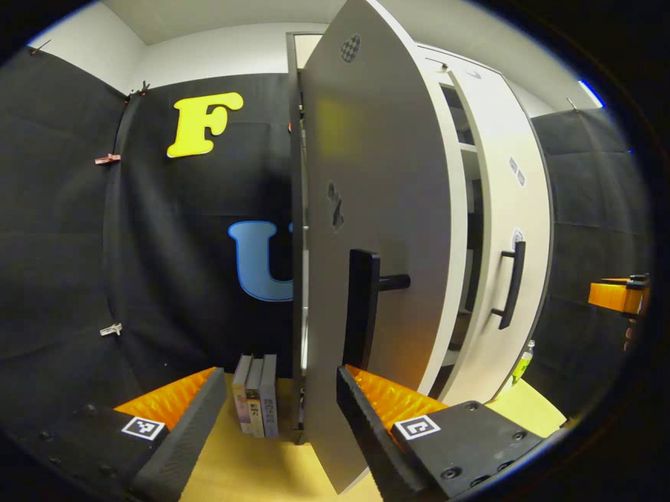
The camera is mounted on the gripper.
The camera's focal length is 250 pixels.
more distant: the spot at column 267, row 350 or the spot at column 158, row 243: spot at column 267, row 350
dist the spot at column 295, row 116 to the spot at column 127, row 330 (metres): 0.969
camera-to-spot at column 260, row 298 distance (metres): 0.867
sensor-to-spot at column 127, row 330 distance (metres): 0.629
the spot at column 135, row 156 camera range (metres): 0.651
